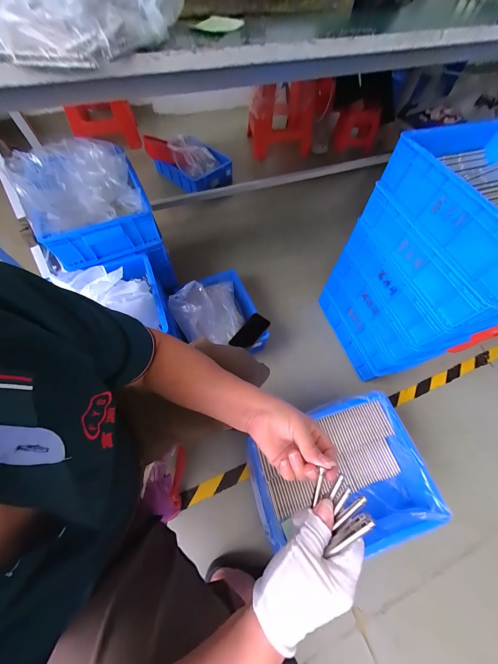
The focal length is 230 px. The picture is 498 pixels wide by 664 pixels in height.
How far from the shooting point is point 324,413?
628 millimetres

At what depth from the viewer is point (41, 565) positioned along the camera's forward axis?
0.17 metres

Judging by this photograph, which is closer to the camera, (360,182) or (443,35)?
(443,35)

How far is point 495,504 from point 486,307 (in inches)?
27.67

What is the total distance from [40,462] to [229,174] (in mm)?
1617

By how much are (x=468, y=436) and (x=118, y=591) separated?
107.2 cm

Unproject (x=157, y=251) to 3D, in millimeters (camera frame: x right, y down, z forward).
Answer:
(-298, -264, 748)

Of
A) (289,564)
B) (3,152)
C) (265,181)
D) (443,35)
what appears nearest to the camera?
(289,564)

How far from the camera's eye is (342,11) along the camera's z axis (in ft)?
1.70

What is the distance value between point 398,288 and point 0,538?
78.6 cm

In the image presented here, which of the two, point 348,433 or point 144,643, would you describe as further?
point 348,433

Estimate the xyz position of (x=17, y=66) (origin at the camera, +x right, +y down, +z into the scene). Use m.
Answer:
(-0.264, -0.304, 0.262)

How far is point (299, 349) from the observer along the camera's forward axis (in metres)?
1.02

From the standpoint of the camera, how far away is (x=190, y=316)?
28.54 inches

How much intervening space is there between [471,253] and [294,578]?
22.93 inches

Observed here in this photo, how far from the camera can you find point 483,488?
0.74 m

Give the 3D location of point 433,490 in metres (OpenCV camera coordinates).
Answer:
(0.430, 0.369, 0.535)

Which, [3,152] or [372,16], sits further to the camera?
[3,152]

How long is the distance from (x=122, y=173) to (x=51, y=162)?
0.18m

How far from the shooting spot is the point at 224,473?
72.0 cm

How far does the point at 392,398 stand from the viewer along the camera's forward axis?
0.85 meters

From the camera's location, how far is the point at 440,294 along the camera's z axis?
0.51 metres

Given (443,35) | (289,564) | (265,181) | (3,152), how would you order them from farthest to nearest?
(265,181), (3,152), (443,35), (289,564)
